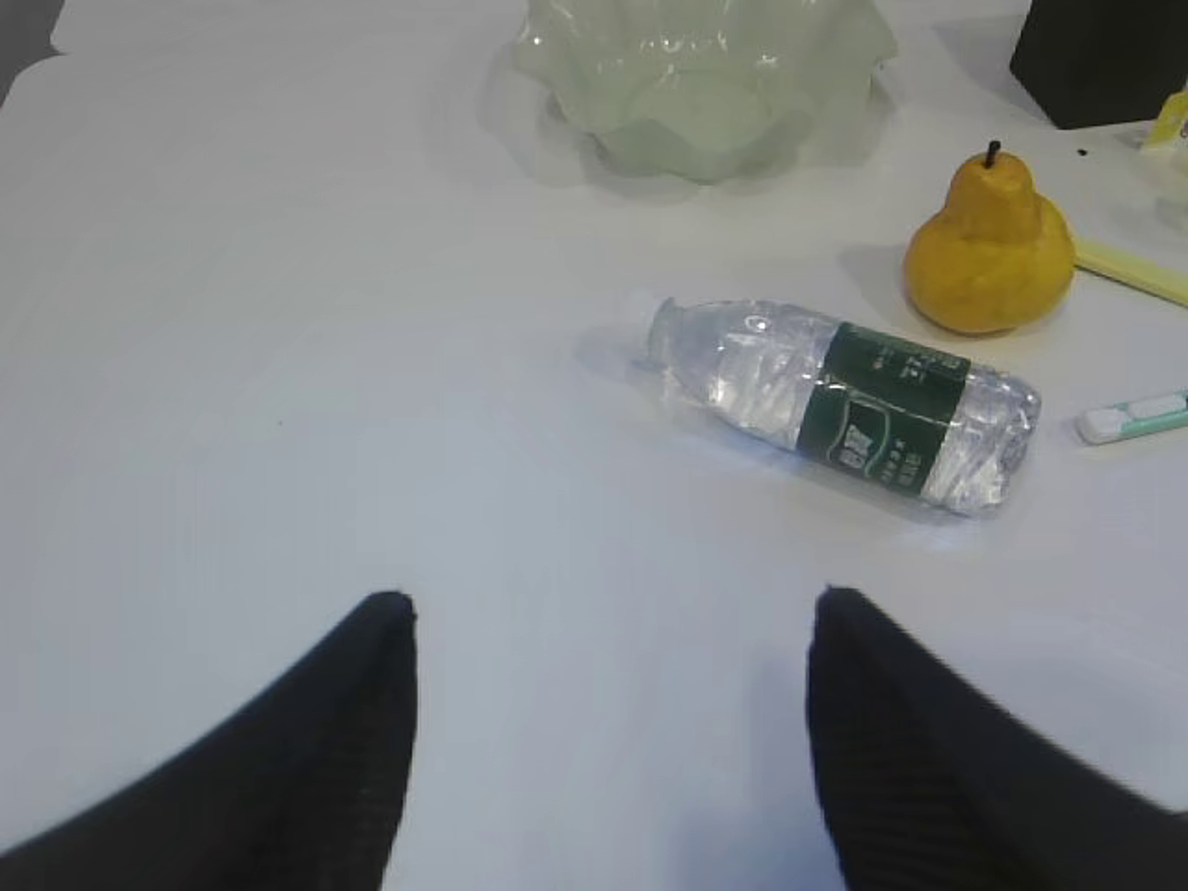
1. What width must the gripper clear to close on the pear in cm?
About 7.0 centimeters.
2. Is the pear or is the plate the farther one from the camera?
The plate.
